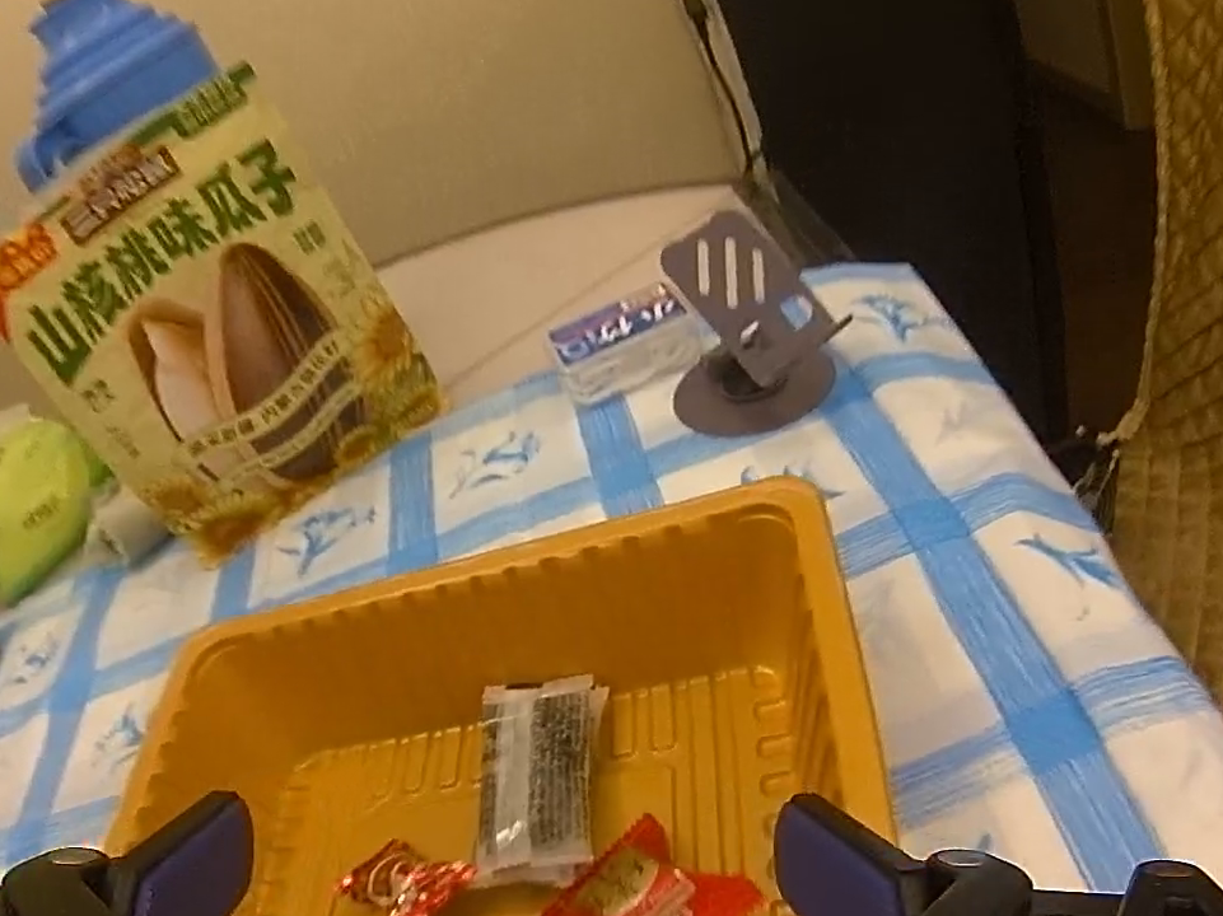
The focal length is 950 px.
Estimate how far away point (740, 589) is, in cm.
34.0
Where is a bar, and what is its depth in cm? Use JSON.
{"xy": [537, 781], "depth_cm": 33.2}
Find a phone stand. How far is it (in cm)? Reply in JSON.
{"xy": [747, 349], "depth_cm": 43.8}
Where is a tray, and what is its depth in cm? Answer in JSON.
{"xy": [213, 680], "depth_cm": 39.8}
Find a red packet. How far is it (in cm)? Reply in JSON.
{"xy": [645, 909], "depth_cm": 26.4}
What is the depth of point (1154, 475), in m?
0.73
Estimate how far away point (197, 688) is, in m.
0.39
